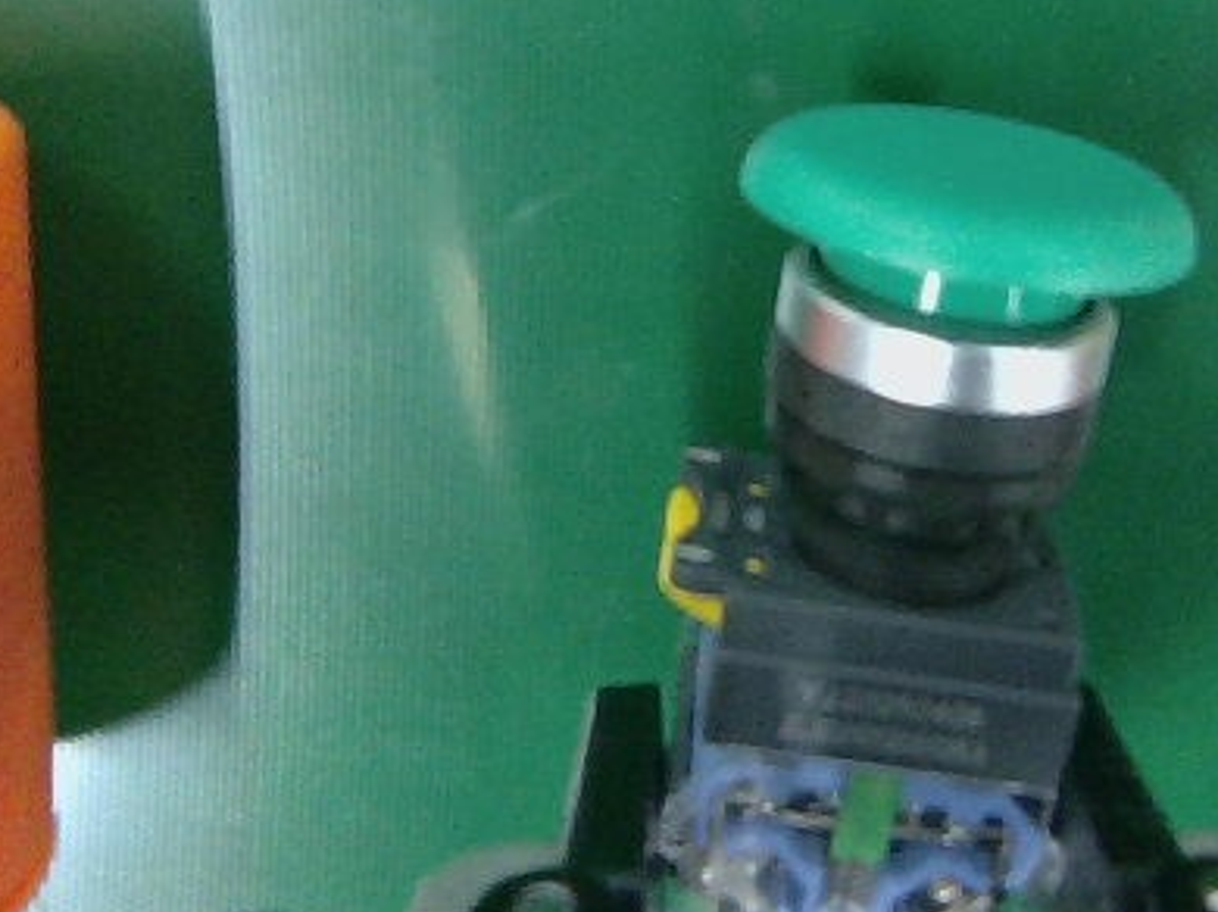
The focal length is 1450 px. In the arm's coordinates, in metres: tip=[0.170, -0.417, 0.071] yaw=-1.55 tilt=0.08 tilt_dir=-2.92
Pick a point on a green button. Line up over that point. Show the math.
Green button: pixel (935, 438)
Spot straight below the gripper: (840, 769)
Error right in the picture ~ 0.006 m
Error up in the picture ~ 0.047 m
Picture right, in the arm's axes = (cos(yaw), sin(yaw)) = (cos(-1.55), sin(-1.55)) = (0.021, -1.000)
Picture up, in the arm's axes = (-sin(yaw), cos(yaw)) = (1.000, 0.021)
Move = error right * picture right + error up * picture up = 0.006 * (0.021, -1.000) + 0.047 * (1.000, 0.021) = (0.047, -0.005) m
New position = tip + move = (0.170, -0.417) + (0.047, -0.005) = (0.217, -0.422) m
Length of the move = sqrt(0.047**2 + (-0.005)**2) = 0.047 m
Lined up before the move (within 0.02 m)? 0.047 >= 0.02, so no
